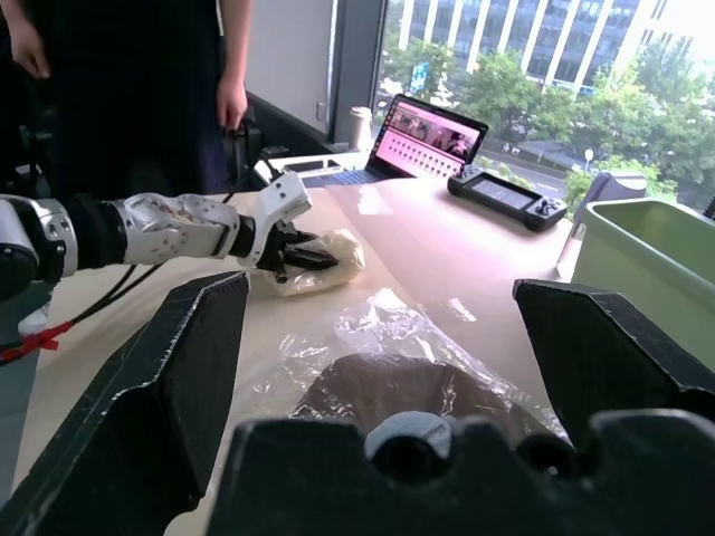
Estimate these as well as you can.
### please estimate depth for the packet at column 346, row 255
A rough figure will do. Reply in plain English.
Close to 20 inches.

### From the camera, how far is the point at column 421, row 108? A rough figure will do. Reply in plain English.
Roughly 38 inches from the viewpoint.

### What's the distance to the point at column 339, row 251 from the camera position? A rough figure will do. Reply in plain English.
Roughly 20 inches from the viewpoint.

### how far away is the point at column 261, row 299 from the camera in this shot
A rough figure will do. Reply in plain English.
19 inches, roughly.

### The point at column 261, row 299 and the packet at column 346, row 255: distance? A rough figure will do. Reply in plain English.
4 inches

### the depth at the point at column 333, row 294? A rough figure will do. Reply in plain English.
19 inches from the camera.

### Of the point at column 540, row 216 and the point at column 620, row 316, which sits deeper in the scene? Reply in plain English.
The point at column 540, row 216 is farther.

